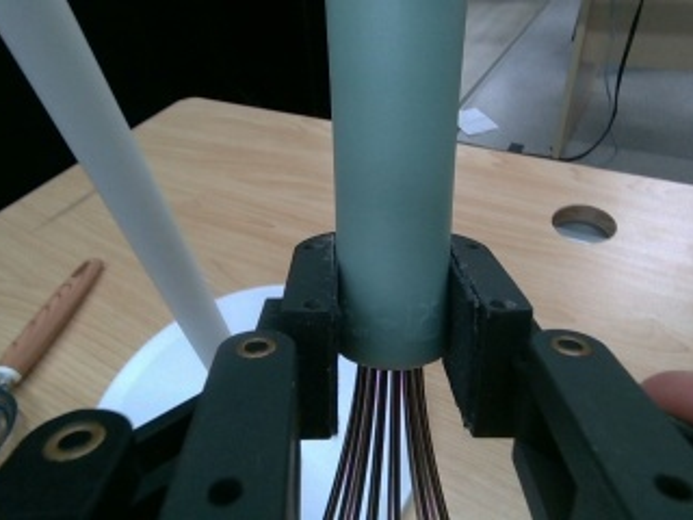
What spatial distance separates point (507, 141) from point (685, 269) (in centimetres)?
147.7

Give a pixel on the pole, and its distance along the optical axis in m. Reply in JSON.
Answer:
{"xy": [107, 163], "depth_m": 0.157}

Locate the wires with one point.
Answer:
(380, 445)

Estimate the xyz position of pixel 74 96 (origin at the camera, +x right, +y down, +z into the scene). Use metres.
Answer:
(-0.080, -0.048, 0.140)

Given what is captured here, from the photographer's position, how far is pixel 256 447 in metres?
0.053

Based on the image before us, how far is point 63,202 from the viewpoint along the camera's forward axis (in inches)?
20.10

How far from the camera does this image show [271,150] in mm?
533

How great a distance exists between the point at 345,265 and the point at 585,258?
1.044ft

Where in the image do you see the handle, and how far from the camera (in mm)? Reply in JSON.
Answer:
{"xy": [395, 172], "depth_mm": 82}

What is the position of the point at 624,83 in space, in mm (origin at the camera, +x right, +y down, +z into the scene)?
(1147, -728, 1891)

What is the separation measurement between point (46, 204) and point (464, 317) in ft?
1.819

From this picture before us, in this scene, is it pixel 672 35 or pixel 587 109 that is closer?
pixel 672 35

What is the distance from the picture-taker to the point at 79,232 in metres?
0.466

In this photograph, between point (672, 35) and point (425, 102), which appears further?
point (672, 35)

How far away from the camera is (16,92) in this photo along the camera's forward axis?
1064 millimetres

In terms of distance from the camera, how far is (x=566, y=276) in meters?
0.343

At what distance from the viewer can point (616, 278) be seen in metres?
0.335

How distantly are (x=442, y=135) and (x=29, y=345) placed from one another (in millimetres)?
369

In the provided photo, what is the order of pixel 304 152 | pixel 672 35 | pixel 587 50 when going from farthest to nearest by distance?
pixel 587 50
pixel 672 35
pixel 304 152

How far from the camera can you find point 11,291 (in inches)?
16.35
